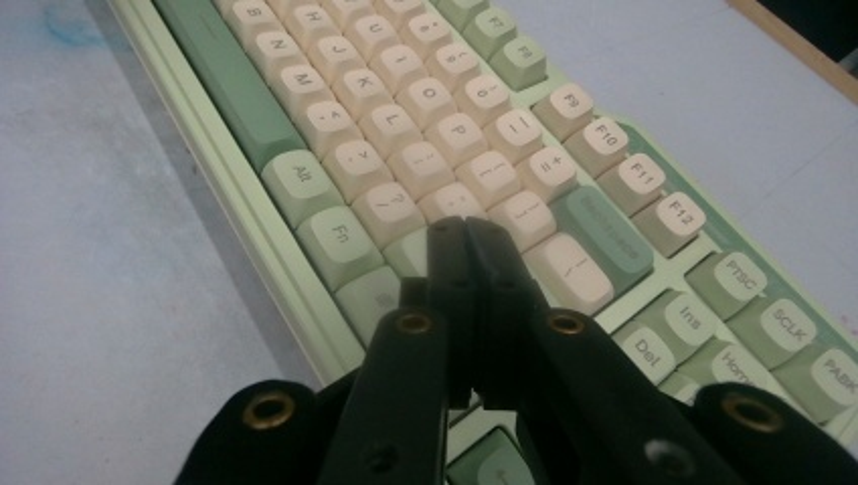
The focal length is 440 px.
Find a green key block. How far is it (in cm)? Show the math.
Location: (591, 221)
Endpoints: (569, 196), (641, 278)
Size in pixels = sqrt((641 - 569)^2 + (278 - 196)^2) = 109 px
Actual size ≈ 3.4 cm
Depth = focal length * actual size / size in pixels = 440 * 3.4 / 109 = 13.7 cm
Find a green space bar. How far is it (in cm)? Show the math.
Location: (264, 130)
Endpoints: (206, 88), (249, 61)
Size in pixels = sqrt((249 - 206)^2 + (88 - 61)^2) = 51 px
Actual size ≈ 1.7 cm
Depth = focal length * actual size / size in pixels = 440 * 1.7 / 51 = 14.7 cm
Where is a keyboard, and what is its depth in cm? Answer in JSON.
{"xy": [379, 116], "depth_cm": 15.0}
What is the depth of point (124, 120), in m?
0.161
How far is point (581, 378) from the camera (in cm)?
6.1
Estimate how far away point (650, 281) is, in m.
0.145
